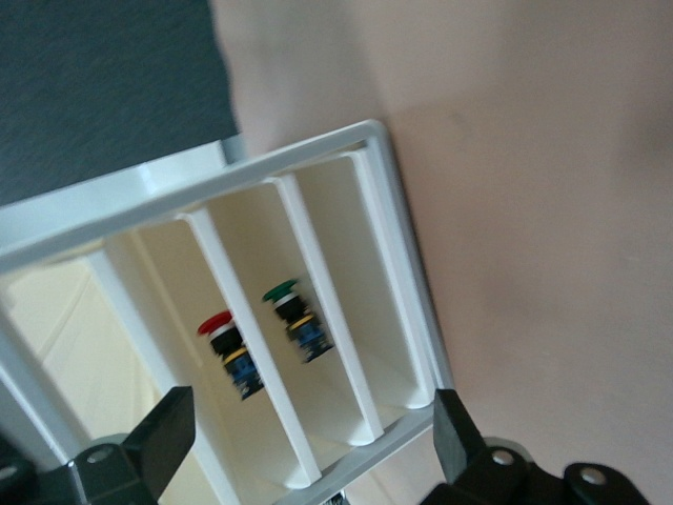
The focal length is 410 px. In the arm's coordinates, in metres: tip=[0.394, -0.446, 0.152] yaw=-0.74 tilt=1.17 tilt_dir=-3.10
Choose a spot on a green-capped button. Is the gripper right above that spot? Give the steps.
Green-capped button: pixel (294, 322)
Where the gripper would land: (567, 261)
Error right in the picture ≈ -0.153 m
Error up in the picture ≈ -0.162 m
Picture right, in the arm's axes = (cos(yaw), sin(yaw)) = (cos(-0.74), sin(-0.74)) = (0.738, -0.674)
Picture up, in the arm's axes = (-sin(yaw), cos(yaw)) = (0.674, 0.738)
Move = error right × picture right + error up × picture up = -0.153 × (0.738, -0.674) + (-0.162) × (0.674, 0.738) = (-0.222, -0.016) m
New position = tip + move = (0.394, -0.446) + (-0.222, -0.016) = (0.172, -0.462) m
Distance to move = √((-0.222)² + (-0.016)²) = 0.223 m
Lined up (within 0.02 m)? 0.223 ≥ 0.02, so no
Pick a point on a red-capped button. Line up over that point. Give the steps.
Red-capped button: pixel (225, 352)
Where the gripper would land: (567, 261)
Error right in the picture ≈ -0.152 m
Error up in the picture ≈ -0.155 m
Picture right, in the arm's axes = (cos(yaw), sin(yaw)) = (cos(-0.74), sin(-0.74)) = (0.738, -0.674)
Picture up, in the arm's axes = (-sin(yaw), cos(yaw)) = (0.674, 0.738)
Move = error right × picture right + error up × picture up = -0.152 × (0.738, -0.674) + (-0.155) × (0.674, 0.738) = (-0.217, -0.012) m
New position = tip + move = (0.394, -0.446) + (-0.217, -0.012) = (0.177, -0.458) m
Distance to move = √((-0.217)² + (-0.012)²) = 0.217 m
Already lined up (within 0.02 m)? 0.217 ≥ 0.02, so no
